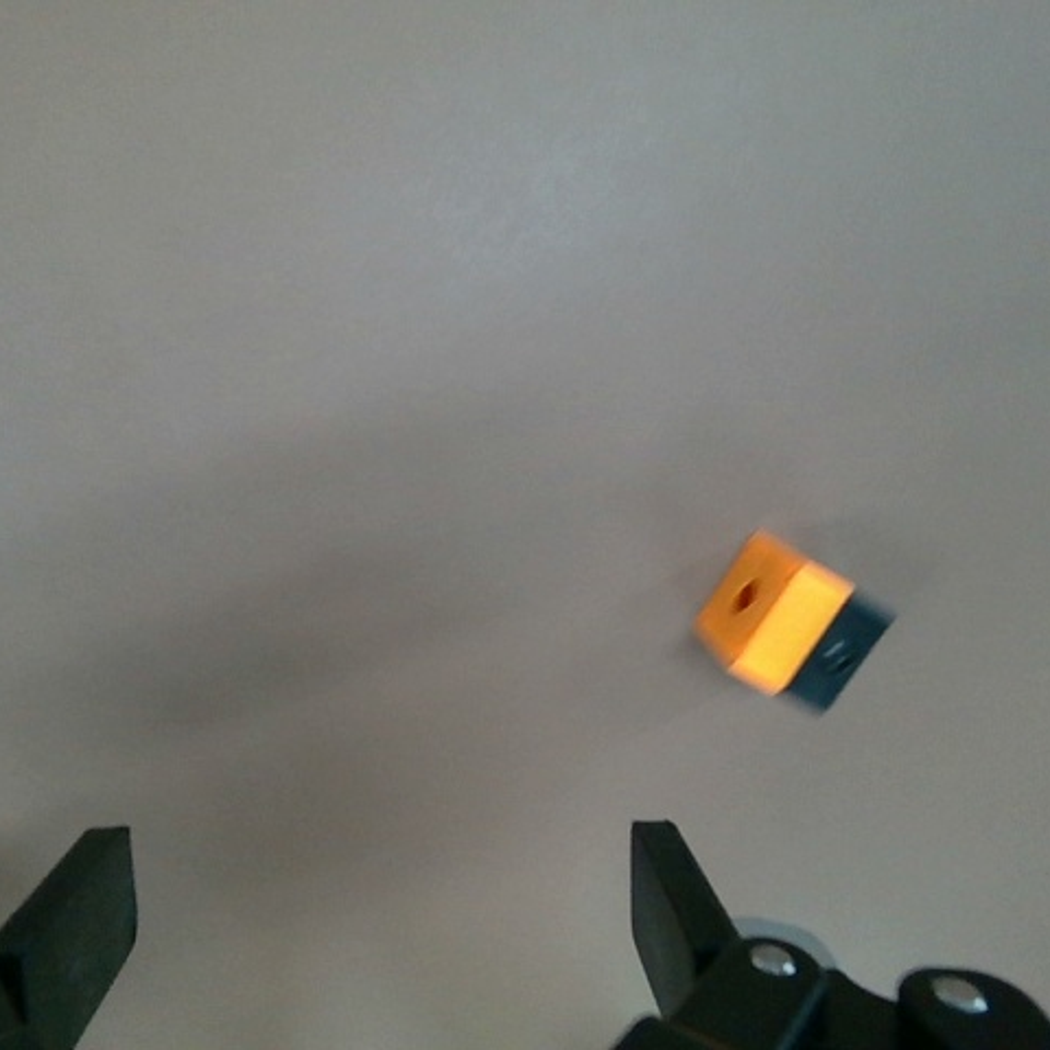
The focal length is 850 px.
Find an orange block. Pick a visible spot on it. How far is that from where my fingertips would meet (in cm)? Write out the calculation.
Where the fingertips would meet: pixel (382, 836), depth ≈ 16.4 cm
Orange block: pixel (779, 620), depth ≈ 47.8 cm
Forward = object depth - fingertip depth = 47.8 - 16.4 = 31.4 cm
Right of the fingertips ≈ 20.4 cm
Down from the fingertips ≈ -0.8 cm
Total distance = √(forward² + right² + down²) = √(31.4² + 20.4² + (-0.8)²) = 37.5 cm
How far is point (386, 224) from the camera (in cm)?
49.4
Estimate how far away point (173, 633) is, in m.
0.554
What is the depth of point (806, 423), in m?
0.526
